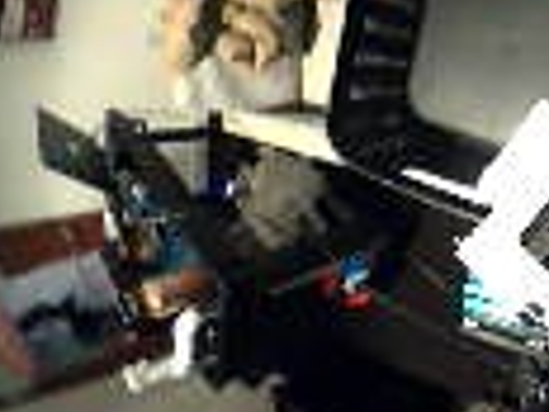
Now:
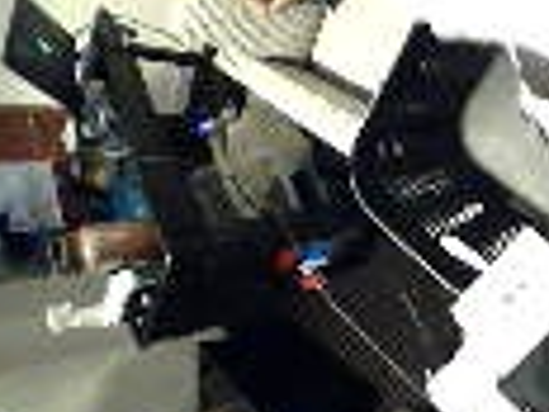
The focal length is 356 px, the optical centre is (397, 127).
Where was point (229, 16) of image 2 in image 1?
[223, 83]
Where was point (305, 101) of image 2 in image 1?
[306, 135]
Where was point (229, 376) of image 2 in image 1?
[306, 410]
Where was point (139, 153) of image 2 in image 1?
[178, 214]
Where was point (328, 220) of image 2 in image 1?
[356, 233]
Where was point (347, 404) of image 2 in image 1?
[424, 406]
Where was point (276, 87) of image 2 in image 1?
[279, 131]
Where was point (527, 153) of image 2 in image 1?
[460, 102]
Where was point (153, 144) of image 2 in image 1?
[188, 205]
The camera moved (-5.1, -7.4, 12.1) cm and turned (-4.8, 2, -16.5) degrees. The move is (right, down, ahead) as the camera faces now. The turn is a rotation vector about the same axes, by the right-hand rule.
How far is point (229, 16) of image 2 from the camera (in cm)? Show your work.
Same point in image 1: (223, 83)
Lens distortion: too large to triangulate
Estimated depth ~ 79.1 cm
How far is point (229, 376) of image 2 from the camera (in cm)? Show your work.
Same point in image 1: (306, 410)
Lens distortion: too large to triangulate
Estimated depth ~ 106.0 cm
